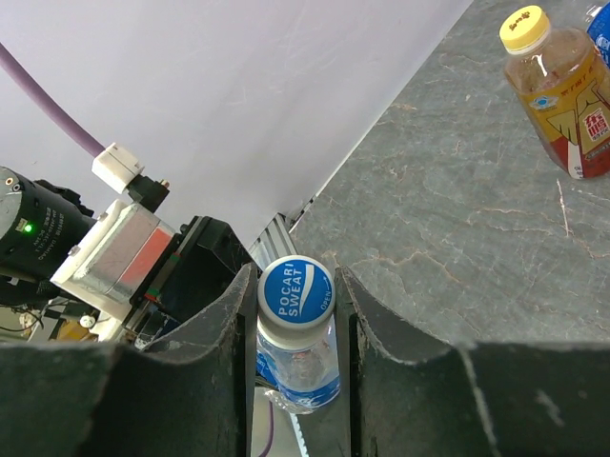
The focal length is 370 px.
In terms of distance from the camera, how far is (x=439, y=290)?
0.446 m

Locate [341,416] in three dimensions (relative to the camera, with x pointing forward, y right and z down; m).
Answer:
(0.477, 0.049, 0.240)

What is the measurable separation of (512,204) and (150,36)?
563mm

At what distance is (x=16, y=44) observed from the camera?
1.728ft

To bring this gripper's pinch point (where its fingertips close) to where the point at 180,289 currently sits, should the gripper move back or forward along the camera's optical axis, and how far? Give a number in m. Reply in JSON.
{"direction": "forward", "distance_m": 0.072}

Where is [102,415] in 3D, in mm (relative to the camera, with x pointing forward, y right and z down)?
(37, -20, 19)

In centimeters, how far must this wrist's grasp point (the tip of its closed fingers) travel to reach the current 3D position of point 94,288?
9.3

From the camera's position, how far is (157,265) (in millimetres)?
217

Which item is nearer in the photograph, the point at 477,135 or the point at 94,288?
the point at 94,288

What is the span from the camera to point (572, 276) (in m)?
0.346

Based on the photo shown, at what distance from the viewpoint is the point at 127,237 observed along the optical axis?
16.6cm

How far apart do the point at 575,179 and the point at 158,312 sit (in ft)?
1.345

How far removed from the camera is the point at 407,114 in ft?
2.039

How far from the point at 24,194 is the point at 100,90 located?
0.468m

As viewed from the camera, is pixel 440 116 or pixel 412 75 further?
pixel 412 75

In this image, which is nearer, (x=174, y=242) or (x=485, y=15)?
(x=174, y=242)

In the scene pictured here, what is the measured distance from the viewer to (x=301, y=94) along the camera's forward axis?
0.689 m

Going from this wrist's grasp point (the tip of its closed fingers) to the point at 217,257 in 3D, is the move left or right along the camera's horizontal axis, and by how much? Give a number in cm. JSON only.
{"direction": "left", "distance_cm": 5.1}

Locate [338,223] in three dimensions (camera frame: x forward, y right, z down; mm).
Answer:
(647, 61, -11)

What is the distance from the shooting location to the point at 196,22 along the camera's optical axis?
577mm

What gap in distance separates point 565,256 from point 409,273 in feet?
0.586

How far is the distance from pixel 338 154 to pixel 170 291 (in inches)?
24.36

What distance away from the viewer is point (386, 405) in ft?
0.217

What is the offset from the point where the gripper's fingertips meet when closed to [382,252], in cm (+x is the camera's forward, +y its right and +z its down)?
(39.2, 11.7, 1.6)

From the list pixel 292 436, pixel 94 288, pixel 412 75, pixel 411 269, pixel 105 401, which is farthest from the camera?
pixel 412 75

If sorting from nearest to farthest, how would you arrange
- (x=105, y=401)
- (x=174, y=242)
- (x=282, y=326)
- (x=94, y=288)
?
1. (x=105, y=401)
2. (x=282, y=326)
3. (x=94, y=288)
4. (x=174, y=242)

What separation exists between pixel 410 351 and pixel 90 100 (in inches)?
26.58
